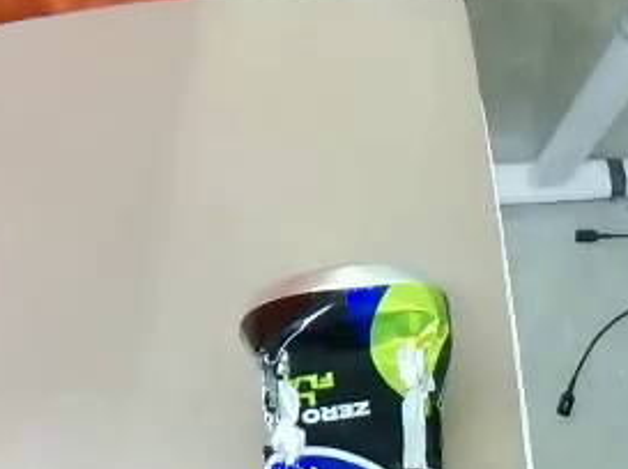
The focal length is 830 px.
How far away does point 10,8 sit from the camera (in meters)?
0.340

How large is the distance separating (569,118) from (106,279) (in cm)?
81.5

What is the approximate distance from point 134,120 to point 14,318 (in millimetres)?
68

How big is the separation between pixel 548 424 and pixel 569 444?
0.130 feet

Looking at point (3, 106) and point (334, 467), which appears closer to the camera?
point (334, 467)

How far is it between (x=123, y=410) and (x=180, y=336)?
26 mm

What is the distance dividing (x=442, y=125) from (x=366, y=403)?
4.03 inches

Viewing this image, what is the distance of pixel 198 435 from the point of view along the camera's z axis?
0.705 ft

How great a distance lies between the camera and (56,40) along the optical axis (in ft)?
0.835

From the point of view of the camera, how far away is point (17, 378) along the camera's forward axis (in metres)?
0.221

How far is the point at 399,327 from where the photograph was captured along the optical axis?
174mm

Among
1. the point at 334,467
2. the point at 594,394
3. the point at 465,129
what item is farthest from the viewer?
the point at 594,394

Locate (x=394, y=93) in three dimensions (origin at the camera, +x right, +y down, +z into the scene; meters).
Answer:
(0.024, -0.043, 0.245)

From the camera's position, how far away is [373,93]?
24.5 centimetres

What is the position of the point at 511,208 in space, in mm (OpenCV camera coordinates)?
(277, -40, 1142)

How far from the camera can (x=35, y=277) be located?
0.755ft

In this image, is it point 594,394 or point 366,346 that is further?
point 594,394

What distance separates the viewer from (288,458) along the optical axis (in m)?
0.168

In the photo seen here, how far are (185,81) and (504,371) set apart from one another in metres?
0.127

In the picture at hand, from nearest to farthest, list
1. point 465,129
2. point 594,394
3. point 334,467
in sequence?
point 334,467 < point 465,129 < point 594,394

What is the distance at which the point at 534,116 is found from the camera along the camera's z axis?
1210 millimetres

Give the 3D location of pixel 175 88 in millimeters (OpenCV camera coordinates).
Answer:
(-42, -45, 247)

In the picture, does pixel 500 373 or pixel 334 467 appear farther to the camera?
pixel 500 373
